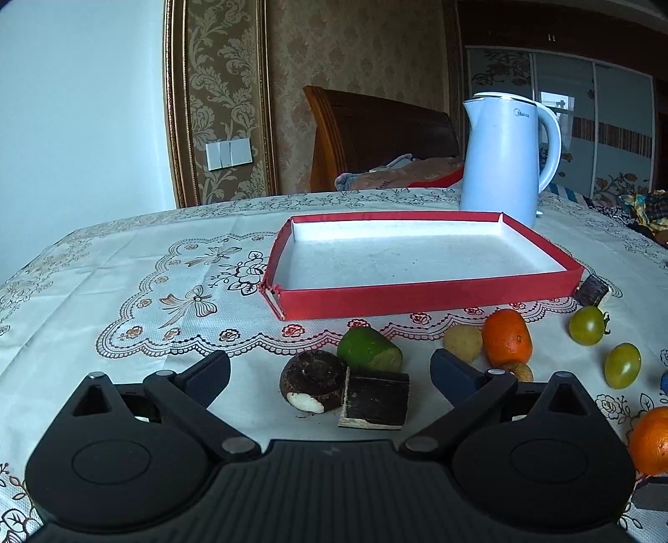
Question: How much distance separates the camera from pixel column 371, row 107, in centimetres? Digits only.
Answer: 145.0

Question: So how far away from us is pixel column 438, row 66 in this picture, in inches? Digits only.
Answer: 84.6

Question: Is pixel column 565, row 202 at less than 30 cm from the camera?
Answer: No.

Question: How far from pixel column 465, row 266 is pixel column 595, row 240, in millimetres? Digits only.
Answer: 343

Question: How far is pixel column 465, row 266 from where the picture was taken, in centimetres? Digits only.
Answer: 33.4

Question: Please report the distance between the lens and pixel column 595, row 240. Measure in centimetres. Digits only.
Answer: 41.4

